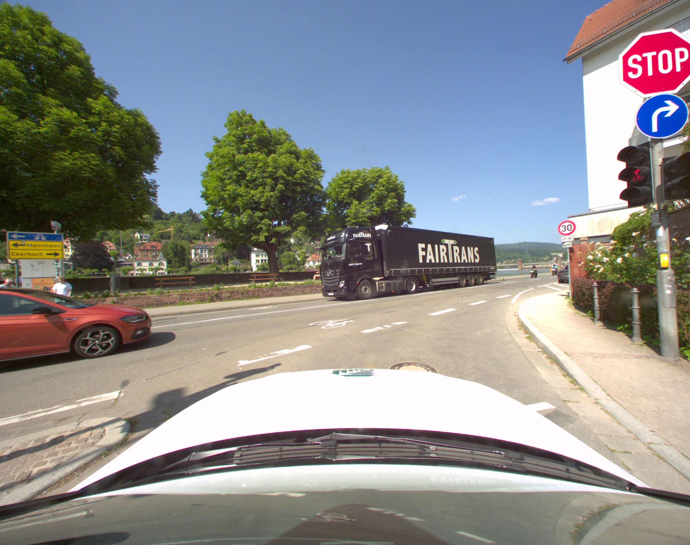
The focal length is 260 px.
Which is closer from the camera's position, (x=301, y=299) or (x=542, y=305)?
(x=542, y=305)

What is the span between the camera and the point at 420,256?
16.2m

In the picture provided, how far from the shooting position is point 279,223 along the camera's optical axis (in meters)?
24.3

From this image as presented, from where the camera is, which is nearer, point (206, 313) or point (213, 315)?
point (213, 315)

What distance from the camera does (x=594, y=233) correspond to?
9.94m

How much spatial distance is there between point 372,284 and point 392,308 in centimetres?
410

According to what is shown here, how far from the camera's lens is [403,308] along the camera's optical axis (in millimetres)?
9894

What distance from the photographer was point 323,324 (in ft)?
24.0

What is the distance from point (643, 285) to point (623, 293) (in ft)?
3.23

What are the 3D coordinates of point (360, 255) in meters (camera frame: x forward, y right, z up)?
(13.78, 0.56, 0.83)

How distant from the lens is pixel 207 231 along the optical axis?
24.5 m

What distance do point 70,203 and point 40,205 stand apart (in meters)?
1.01

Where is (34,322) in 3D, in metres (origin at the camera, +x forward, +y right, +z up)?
(4.61, -5.63, -0.90)

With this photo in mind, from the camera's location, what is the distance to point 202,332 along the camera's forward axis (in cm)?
683

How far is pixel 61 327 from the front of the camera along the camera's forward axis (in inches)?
191

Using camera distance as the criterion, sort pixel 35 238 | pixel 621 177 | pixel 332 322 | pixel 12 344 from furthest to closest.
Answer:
1. pixel 35 238
2. pixel 332 322
3. pixel 12 344
4. pixel 621 177

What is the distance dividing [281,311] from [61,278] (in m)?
8.66

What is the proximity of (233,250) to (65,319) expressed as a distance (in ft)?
74.5

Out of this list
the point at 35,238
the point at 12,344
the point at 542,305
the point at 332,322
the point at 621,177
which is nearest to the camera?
the point at 621,177

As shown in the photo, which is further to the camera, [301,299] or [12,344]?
[301,299]

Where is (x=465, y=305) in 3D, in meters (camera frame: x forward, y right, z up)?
(9.87, 4.44, -1.31)

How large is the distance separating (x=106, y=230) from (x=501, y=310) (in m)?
25.1

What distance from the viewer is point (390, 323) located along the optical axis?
7180 millimetres
